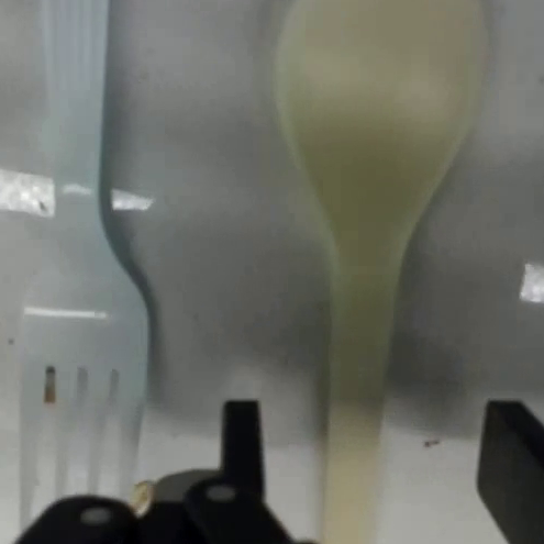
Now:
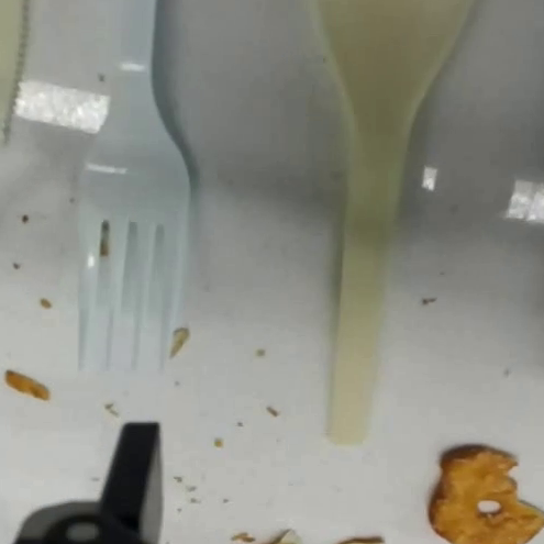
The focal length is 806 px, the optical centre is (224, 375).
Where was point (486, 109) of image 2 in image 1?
[490, 231]
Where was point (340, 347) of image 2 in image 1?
[330, 498]
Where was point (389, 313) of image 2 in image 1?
[386, 459]
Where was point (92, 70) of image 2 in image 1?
[31, 198]
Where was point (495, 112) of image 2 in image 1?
[500, 234]
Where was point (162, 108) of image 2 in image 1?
[113, 237]
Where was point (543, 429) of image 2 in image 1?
out of view
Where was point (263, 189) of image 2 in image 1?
[234, 325]
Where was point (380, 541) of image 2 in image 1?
out of view
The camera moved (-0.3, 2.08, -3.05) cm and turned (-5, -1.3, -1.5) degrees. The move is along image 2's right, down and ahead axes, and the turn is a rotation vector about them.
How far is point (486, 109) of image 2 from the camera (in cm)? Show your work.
In image 1: (490, 231)
Lens distortion: small
Corrected for the turn = (490, 231) rotated by (5, 1.3, 1.5) degrees = (521, 163)
Parallax in y = 163 - 109 = 54 px
Pixels from centre = 163 - 375 = -212 px
Depth = (focal length * move down - pixels from centre * move ahead) / parallax = (806 * 2.08 - (-212) * (-3.05)) / 54 = (1676.48 - 646.6) / 54 = 1029.88 / 54 = 19.1 cm
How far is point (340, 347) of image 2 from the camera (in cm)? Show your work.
In image 1: (330, 498)
Lens distortion: small
Corrected for the turn = (330, 498) rotated by (5, 1.3, 1.5) degrees = (345, 430)
Parallax in y = 430 - 347 = 83 px
Pixels from centre = 430 - 375 = 55 px
Depth = (focal length * move down - pixels from centre * move ahead) / parallax = (806 * 2.08 - 55 * (-3.05)) / 83 = (1676.48 - (-167.75)) / 83 = 1844.23 / 83 = 22.2 cm
